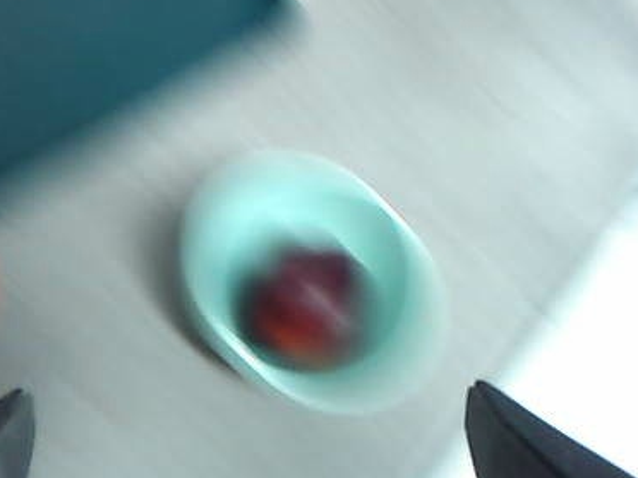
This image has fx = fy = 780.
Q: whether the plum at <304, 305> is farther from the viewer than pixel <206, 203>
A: no
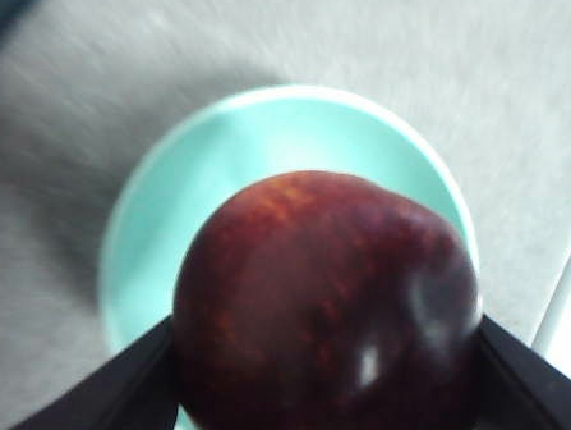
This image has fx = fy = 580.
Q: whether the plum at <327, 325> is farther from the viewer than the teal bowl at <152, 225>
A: no
